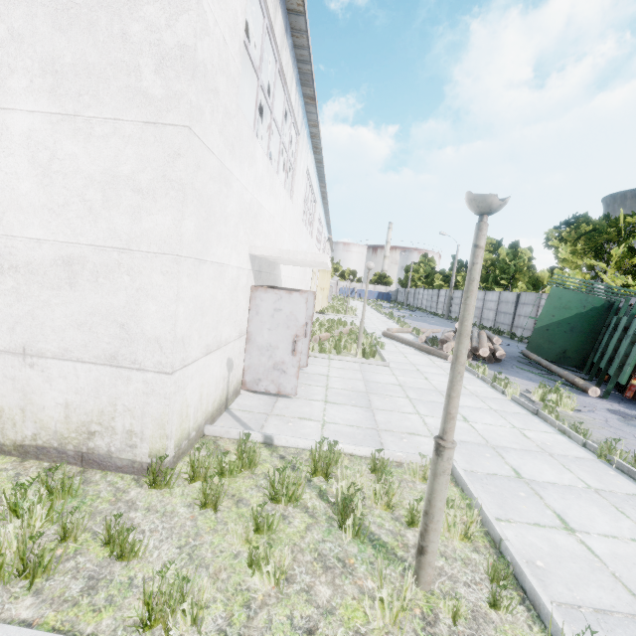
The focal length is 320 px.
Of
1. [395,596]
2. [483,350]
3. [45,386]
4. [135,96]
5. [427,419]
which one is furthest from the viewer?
[483,350]

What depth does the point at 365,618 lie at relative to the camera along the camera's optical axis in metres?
2.44

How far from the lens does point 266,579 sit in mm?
2547

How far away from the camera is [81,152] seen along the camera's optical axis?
3408 mm

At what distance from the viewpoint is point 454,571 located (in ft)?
9.69

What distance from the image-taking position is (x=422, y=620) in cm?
248

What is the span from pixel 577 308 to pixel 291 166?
45.7 ft

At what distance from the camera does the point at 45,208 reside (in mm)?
3496

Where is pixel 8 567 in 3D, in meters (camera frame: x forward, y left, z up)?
(2.50, 2.43, -1.96)

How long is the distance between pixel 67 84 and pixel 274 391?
18.0 ft

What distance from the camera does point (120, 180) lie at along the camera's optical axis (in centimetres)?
341

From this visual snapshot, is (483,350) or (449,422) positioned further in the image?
(483,350)

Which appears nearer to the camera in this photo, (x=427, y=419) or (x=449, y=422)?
(x=449, y=422)

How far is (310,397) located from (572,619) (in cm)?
494

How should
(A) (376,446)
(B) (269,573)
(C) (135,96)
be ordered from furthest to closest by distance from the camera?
1. (A) (376,446)
2. (C) (135,96)
3. (B) (269,573)

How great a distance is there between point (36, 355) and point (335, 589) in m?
4.00

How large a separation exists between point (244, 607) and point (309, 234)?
1595 centimetres

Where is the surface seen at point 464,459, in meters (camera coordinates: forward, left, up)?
(5.07, -2.34, -2.26)

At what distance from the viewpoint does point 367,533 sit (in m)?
3.08

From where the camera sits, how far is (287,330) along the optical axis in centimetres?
654

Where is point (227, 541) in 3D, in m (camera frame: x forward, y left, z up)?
(2.99, 0.86, -2.10)

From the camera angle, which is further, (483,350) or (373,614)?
(483,350)

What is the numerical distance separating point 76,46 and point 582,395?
1385 cm
